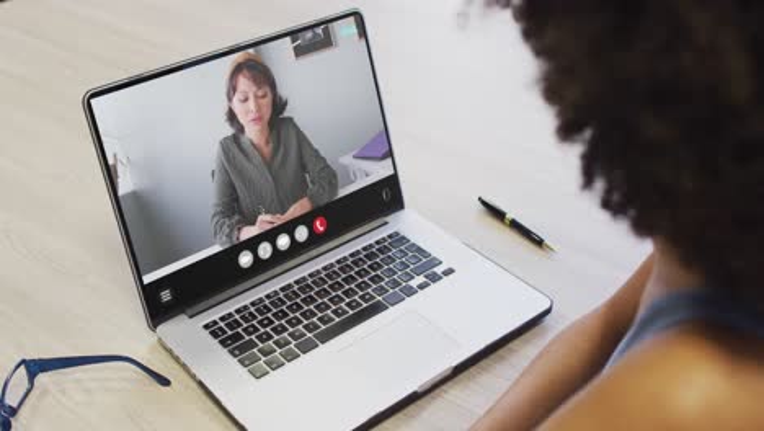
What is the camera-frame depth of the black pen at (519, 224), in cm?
96.8
